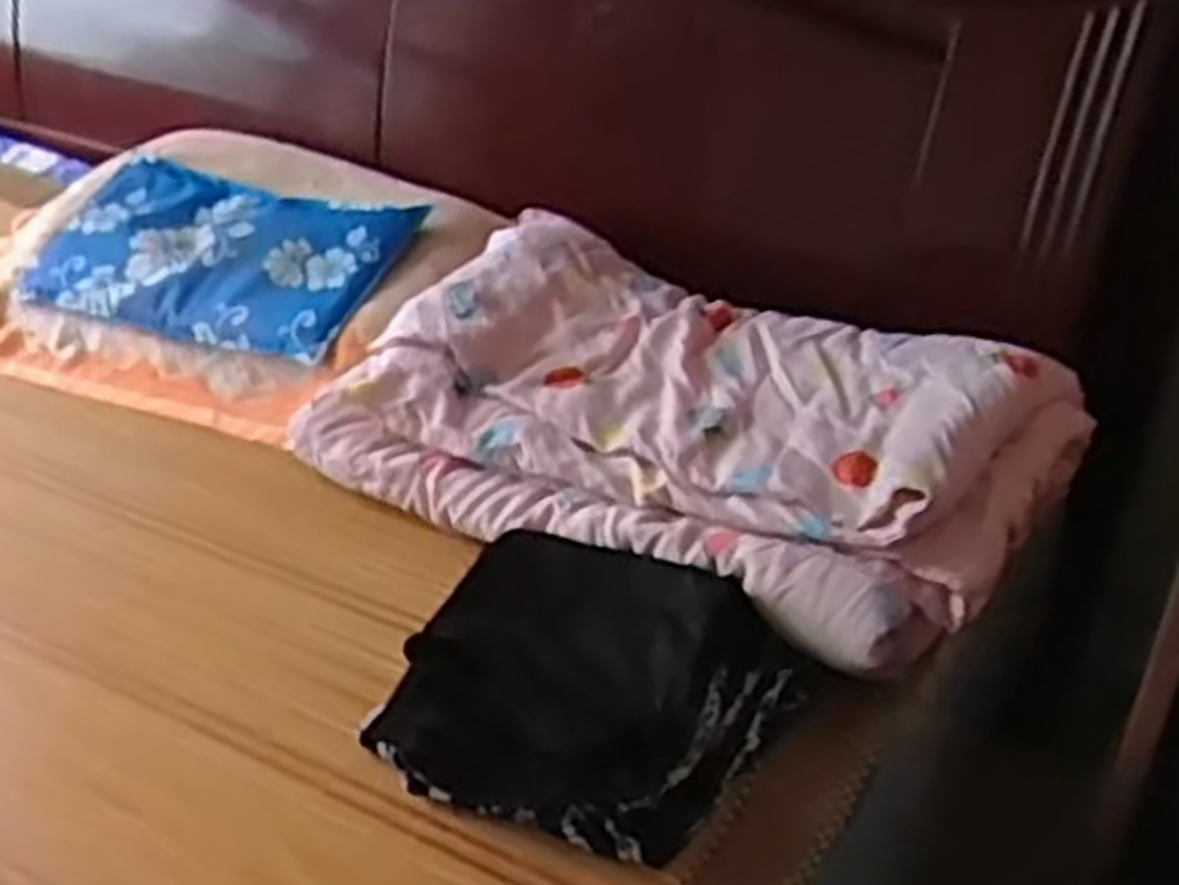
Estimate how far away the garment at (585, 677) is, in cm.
86.8
